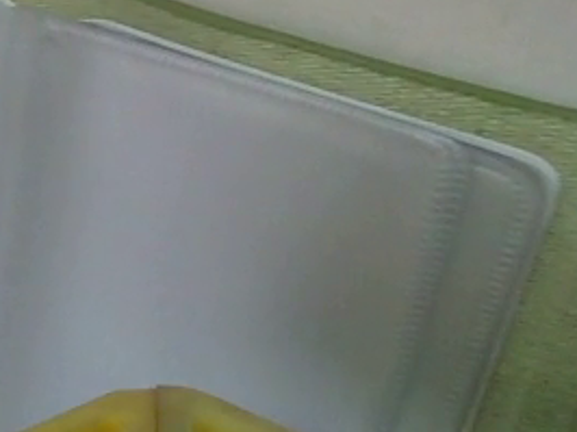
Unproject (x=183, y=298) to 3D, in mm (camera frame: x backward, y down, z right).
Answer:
(-119, 11, -15)

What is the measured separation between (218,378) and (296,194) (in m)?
0.029

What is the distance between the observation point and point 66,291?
0.123 m

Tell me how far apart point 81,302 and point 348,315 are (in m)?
0.038

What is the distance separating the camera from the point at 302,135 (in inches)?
4.30

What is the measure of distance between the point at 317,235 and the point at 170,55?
30 mm

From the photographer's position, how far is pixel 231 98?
10.9cm

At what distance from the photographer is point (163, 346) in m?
0.122

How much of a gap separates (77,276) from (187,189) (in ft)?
0.074

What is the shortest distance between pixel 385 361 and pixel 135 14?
0.187ft

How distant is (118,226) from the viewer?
11.8cm

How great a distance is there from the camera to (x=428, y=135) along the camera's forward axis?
10.5 cm

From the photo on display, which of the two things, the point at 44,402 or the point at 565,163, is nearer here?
the point at 565,163

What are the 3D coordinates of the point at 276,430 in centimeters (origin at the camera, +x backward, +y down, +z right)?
(-8.4, 2.0, -0.1)

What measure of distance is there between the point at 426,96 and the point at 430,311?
0.027m

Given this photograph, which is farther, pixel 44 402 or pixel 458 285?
pixel 44 402

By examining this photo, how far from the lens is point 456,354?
0.111m

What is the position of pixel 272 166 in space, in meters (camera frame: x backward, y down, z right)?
(-0.111, -0.007, -0.002)

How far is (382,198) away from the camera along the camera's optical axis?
0.109 metres

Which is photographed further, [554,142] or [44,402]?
[44,402]

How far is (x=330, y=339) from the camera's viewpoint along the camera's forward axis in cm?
11.8
